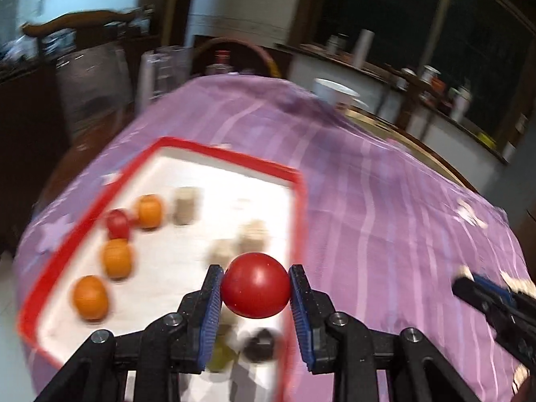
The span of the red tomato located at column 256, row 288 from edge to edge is 3.1 centimetres.
